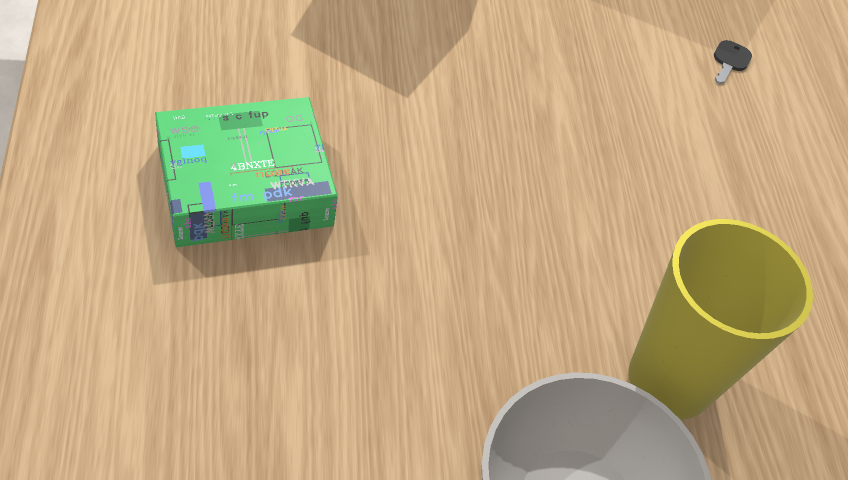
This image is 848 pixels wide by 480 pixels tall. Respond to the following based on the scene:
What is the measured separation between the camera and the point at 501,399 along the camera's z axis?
0.533 m

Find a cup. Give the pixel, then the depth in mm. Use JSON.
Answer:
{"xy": [732, 293], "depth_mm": 523}

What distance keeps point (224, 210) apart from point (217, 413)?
0.107 metres

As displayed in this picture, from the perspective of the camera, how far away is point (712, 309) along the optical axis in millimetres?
537

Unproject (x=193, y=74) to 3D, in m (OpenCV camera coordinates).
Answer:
(-0.141, -0.102, 0.635)

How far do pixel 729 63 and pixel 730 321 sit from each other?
0.806ft

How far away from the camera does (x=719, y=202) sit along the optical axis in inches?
25.02

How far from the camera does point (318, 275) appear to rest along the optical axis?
1.842 ft

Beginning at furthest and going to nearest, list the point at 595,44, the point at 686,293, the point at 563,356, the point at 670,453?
the point at 595,44
the point at 563,356
the point at 670,453
the point at 686,293

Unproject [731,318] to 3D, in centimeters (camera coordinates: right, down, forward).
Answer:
(15.8, 4.0, 53.1)

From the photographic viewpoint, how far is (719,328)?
457 millimetres

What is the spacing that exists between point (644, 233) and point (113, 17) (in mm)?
356

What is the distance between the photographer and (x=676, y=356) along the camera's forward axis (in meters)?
0.493

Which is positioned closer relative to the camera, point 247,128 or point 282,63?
point 247,128

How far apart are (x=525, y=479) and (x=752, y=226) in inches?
6.44

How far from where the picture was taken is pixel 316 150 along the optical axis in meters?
0.575

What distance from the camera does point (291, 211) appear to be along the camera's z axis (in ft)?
1.836

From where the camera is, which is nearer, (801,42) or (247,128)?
(247,128)
